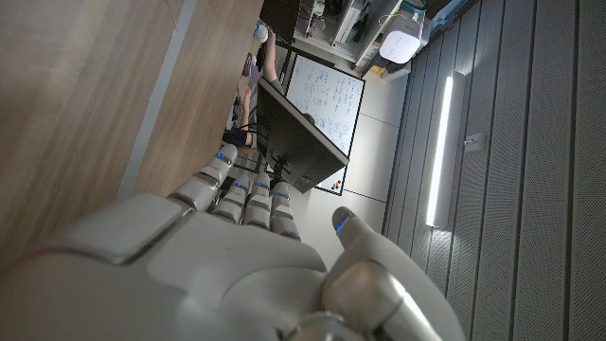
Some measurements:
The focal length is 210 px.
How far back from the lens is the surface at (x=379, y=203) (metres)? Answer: ~2.435 m
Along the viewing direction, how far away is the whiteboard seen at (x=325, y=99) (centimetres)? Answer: ~217.7 cm
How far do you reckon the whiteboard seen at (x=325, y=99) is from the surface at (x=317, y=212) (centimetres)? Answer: ~111.3 cm
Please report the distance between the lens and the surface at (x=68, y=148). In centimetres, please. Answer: ~12.1 cm
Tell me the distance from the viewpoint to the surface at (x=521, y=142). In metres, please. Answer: ~1.298 m
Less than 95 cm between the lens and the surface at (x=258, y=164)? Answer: no
